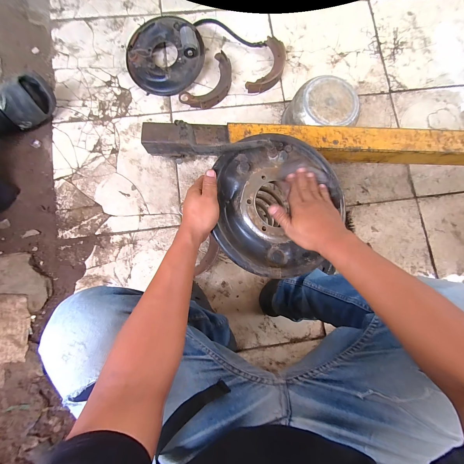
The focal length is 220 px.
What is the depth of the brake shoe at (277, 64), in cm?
78.1
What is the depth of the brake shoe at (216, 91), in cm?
77.1
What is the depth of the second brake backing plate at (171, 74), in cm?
74.5
